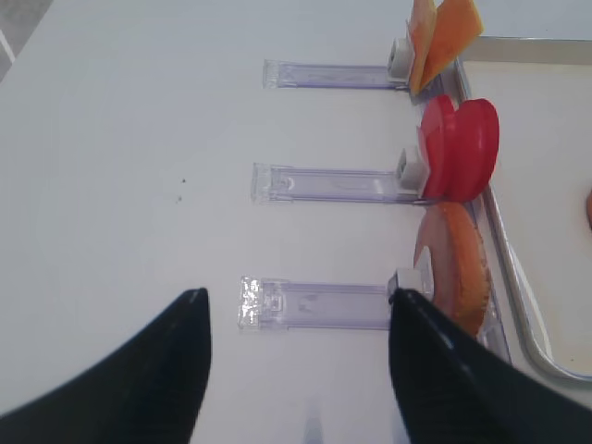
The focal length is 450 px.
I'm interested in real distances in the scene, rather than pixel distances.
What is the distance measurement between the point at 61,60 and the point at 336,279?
394 millimetres

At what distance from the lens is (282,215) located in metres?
0.383

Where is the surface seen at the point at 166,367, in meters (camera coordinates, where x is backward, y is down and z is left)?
(-0.085, 0.031, 0.024)

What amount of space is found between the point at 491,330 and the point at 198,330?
0.276 m

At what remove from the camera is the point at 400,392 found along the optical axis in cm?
10.8

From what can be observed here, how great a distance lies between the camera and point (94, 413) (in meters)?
0.064

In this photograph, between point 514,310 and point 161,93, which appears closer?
point 514,310

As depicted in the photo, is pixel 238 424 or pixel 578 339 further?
pixel 578 339

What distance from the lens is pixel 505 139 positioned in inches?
17.14

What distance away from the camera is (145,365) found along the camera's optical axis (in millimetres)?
79

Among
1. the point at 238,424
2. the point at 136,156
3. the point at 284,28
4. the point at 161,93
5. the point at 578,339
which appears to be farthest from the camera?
the point at 284,28

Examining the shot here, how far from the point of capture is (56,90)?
0.474 metres

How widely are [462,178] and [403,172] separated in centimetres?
5.1

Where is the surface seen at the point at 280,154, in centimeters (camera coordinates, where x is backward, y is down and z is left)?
(-42.4, -4.4, 1.5)

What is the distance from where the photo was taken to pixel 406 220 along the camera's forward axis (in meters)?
0.381

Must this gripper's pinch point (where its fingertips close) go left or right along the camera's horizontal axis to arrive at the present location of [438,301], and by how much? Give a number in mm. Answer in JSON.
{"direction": "right", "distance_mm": 84}

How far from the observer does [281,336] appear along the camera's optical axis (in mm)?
322

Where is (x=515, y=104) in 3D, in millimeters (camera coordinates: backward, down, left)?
(-463, -98, -222)

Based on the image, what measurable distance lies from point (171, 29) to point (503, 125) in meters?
0.387

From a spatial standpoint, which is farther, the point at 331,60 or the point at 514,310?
the point at 331,60

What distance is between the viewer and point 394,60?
0.468 meters

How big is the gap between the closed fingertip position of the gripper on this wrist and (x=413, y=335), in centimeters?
3.3

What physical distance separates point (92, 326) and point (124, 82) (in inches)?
10.61

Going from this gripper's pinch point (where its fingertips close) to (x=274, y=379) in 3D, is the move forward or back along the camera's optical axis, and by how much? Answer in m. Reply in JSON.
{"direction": "forward", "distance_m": 0.183}

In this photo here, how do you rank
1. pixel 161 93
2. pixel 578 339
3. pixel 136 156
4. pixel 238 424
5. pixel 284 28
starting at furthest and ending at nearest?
pixel 284 28
pixel 161 93
pixel 136 156
pixel 578 339
pixel 238 424

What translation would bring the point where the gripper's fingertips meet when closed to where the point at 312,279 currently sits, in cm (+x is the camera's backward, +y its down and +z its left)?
(-22.7, 3.2, -1.1)

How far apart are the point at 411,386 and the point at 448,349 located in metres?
0.020
